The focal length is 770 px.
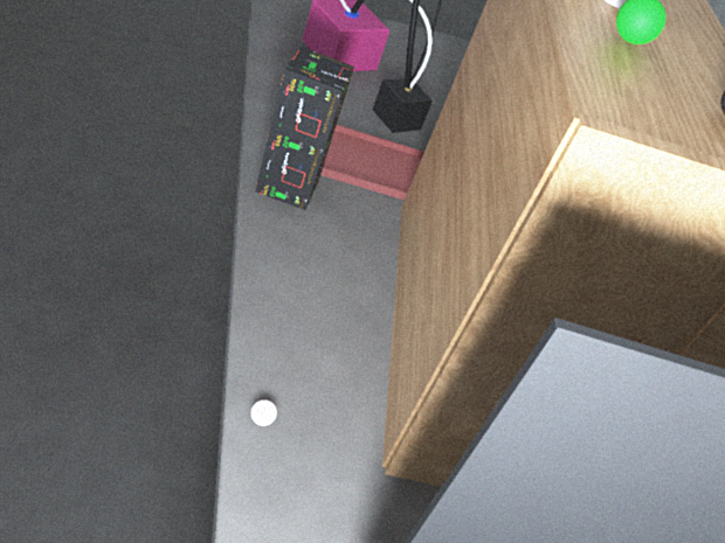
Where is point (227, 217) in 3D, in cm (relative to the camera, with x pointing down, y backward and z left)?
(-14.6, -211.1, 36.6)

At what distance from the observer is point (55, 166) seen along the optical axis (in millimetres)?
2064

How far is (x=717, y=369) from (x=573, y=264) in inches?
9.64

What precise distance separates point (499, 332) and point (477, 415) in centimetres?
11.5

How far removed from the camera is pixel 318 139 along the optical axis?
99.5cm

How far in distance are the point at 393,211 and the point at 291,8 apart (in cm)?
58.4

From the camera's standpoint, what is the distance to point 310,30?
4.537 feet

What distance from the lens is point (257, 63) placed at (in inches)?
51.70

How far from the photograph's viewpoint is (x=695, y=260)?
1.901ft

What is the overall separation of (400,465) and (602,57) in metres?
0.44

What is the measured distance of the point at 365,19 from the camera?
136.1cm

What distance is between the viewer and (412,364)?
0.80 m

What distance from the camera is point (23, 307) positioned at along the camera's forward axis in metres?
1.72

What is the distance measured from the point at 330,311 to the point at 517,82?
38.6 centimetres

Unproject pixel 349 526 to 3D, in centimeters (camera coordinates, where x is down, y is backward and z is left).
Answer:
(24.8, -75.2, 1.3)

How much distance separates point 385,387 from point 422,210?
23.0cm

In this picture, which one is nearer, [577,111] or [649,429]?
[649,429]

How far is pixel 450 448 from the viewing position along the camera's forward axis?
2.515ft

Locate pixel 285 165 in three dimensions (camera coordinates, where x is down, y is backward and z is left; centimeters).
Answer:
(-14.1, -103.1, 10.2)
